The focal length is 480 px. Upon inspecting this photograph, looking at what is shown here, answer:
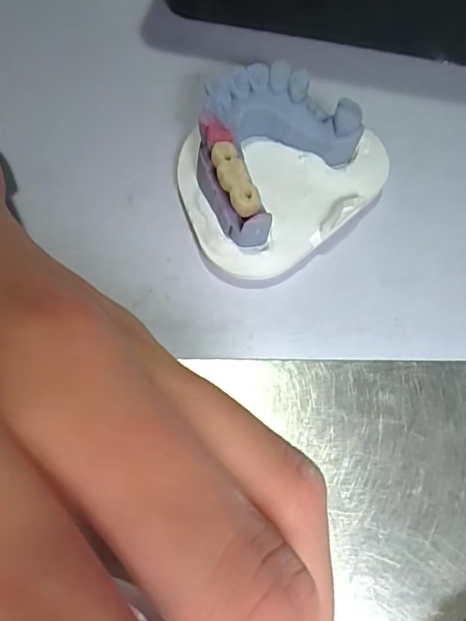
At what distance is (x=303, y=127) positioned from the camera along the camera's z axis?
0.169 m

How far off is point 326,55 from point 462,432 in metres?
0.158

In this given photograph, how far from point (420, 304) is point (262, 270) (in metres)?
0.055

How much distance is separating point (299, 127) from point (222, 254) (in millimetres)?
54

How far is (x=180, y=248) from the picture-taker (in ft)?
0.564

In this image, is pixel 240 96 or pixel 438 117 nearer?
pixel 240 96

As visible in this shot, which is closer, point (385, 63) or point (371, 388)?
point (371, 388)

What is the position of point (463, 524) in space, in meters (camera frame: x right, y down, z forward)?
(0.066, 0.061, 0.142)

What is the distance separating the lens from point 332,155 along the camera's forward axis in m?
0.171

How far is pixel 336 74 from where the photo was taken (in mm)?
197

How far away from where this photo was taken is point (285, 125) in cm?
17.0

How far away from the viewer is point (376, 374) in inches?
6.19

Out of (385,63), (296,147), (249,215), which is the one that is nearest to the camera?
(249,215)

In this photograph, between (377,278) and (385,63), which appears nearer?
(377,278)

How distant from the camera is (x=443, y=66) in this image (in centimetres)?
20.1

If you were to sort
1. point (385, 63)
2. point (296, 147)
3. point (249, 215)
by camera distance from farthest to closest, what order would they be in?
point (385, 63) > point (296, 147) > point (249, 215)

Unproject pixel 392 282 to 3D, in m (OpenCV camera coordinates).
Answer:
(0.055, -0.010, 0.169)

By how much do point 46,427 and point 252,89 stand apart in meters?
0.138

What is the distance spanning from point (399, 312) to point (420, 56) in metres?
0.117

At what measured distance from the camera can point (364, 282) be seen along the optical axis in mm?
169

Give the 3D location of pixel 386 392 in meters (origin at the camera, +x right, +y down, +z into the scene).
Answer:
(0.048, 0.026, 0.155)

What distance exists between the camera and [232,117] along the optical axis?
16.2 cm

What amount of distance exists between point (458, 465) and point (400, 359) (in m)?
0.035
